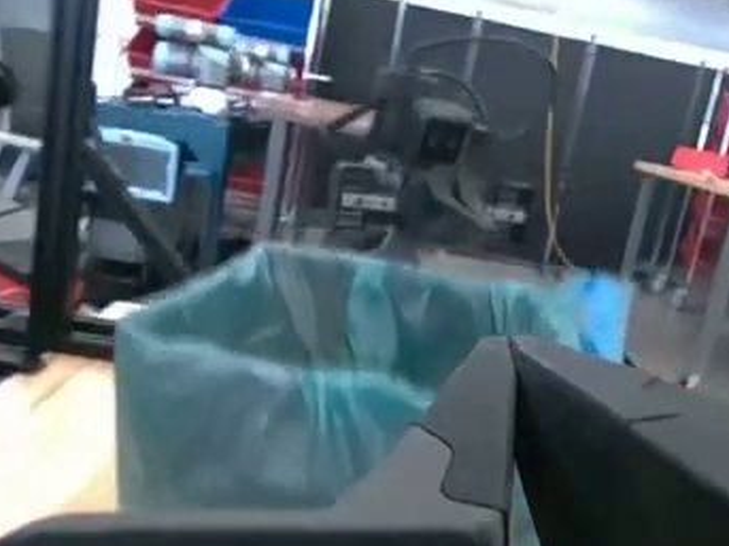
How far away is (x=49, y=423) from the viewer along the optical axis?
0.652m

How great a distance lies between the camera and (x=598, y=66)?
4634 mm

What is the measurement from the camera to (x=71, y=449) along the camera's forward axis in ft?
2.023

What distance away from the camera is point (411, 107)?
58.6 cm

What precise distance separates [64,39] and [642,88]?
4629 millimetres

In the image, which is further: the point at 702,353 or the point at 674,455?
the point at 702,353

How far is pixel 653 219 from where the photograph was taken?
4.516 meters

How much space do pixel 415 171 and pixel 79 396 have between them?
15.89 inches

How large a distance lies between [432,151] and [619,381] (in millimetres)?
491

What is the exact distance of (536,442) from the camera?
0.076 metres

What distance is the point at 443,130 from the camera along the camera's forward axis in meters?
0.549

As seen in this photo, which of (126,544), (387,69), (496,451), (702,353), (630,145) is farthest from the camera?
(630,145)

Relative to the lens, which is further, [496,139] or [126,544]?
[496,139]

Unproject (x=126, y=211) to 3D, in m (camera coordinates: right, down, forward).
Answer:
(-0.244, -0.065, 0.743)

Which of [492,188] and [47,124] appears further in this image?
[47,124]

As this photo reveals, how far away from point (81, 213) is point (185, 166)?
68.56 inches

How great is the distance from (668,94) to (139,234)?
183.90 inches

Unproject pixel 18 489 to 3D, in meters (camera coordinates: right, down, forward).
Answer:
(-0.261, 0.165, 0.560)

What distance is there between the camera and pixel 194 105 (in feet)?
8.810

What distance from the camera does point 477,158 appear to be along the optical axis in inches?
22.57

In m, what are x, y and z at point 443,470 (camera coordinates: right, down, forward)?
(0.008, 0.019, 0.066)

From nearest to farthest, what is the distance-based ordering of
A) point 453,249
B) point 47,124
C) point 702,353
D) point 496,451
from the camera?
point 496,451 < point 453,249 < point 47,124 < point 702,353

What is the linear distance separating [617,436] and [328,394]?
0.186 meters
